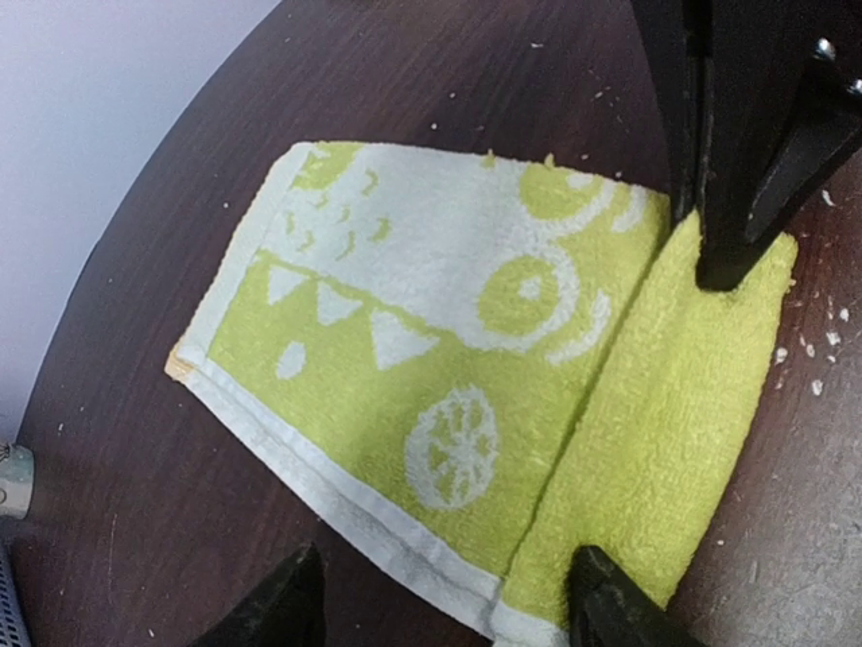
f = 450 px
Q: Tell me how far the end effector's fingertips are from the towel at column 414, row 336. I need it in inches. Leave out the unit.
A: 3
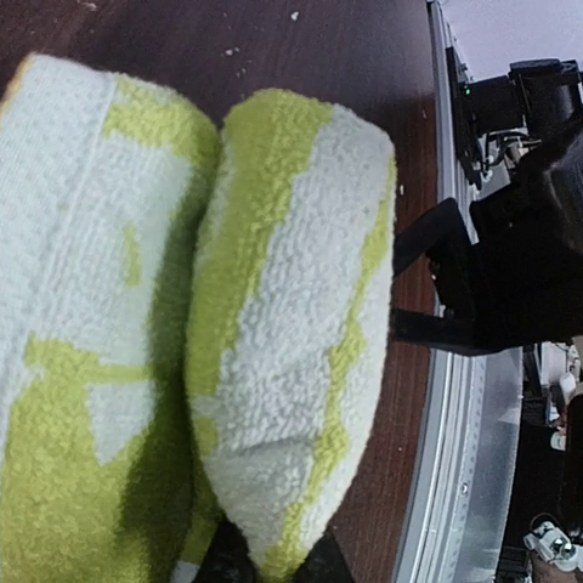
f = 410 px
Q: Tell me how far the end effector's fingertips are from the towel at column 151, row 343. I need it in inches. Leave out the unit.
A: 2
